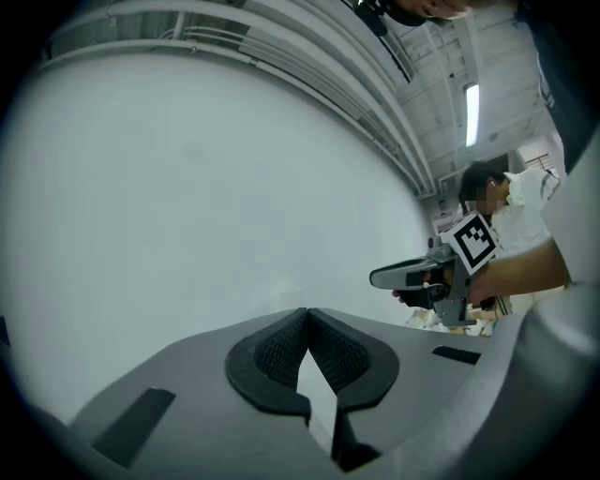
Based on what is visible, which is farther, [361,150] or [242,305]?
[361,150]

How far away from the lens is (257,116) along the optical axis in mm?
526

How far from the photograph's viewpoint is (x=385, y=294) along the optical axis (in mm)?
770

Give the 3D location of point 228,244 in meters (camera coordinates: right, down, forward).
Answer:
(-0.194, 0.014, 0.348)

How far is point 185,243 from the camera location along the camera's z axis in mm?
284

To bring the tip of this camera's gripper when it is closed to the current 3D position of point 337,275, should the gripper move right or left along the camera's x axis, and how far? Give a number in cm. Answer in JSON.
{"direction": "right", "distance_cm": 13.4}

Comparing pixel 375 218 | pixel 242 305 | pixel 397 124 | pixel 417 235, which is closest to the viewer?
pixel 242 305

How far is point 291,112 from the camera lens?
2.277 ft

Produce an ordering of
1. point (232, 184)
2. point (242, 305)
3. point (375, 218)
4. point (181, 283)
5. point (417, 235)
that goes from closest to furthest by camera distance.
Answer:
1. point (181, 283)
2. point (242, 305)
3. point (232, 184)
4. point (375, 218)
5. point (417, 235)

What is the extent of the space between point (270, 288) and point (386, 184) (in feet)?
5.271

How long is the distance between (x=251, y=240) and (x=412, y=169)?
274.8 centimetres

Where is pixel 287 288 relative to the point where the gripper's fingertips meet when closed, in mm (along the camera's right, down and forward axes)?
(-52, 97, 305)

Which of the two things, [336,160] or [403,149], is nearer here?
[336,160]

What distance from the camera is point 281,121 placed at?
2.028 feet

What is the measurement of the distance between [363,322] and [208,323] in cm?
35.2

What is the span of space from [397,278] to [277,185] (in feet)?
1.533

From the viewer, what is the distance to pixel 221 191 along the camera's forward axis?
36.8 cm

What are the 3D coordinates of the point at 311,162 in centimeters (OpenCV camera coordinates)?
(4.9, -38.4, 65.7)

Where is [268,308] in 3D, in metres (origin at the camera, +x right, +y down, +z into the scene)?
(-0.092, 0.194, 0.362)

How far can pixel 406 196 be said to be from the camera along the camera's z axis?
1.919 m

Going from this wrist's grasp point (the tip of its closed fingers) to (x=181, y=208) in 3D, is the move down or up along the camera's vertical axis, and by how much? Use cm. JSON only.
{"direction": "up", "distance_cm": 13.1}

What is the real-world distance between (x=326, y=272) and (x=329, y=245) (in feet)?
0.373

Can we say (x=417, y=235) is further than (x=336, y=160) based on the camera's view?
Yes

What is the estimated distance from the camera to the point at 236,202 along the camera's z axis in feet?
1.276

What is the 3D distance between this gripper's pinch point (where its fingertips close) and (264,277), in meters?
0.301

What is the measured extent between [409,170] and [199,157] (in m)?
2.806

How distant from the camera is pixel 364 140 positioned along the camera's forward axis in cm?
140.0
